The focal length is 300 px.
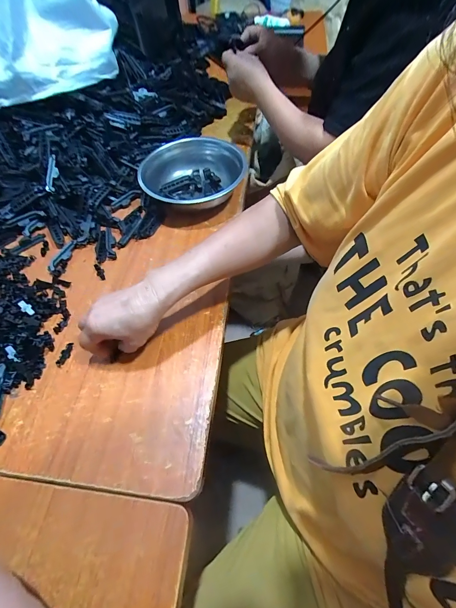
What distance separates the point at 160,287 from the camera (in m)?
0.351

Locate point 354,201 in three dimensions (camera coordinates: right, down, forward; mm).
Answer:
(118, -96, 279)

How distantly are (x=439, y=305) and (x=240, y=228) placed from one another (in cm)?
24.0

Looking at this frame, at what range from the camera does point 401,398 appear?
0.677 ft

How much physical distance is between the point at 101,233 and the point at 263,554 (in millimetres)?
554

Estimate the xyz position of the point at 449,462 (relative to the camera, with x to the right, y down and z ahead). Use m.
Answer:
(0.134, 0.096, 0.180)

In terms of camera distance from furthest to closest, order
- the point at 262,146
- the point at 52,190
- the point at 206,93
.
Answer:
the point at 262,146, the point at 206,93, the point at 52,190

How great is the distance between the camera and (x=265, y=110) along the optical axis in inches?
22.92

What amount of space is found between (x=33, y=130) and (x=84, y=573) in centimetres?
68.9

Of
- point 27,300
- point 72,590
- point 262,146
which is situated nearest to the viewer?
point 72,590

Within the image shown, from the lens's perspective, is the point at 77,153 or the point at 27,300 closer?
the point at 27,300

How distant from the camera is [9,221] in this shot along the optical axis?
1.812 ft

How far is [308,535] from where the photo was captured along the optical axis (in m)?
0.358

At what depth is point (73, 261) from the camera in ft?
1.745

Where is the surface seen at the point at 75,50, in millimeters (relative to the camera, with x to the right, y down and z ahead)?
(-310, -514, 601)

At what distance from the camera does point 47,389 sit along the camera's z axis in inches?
15.76

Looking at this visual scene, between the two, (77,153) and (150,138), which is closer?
(77,153)

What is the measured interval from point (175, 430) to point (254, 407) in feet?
0.617

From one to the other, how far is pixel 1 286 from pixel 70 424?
11.05 inches

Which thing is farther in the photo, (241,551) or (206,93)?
(206,93)

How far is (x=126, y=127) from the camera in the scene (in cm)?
65.7

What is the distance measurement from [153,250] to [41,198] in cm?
23.7

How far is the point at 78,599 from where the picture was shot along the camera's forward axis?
287 millimetres
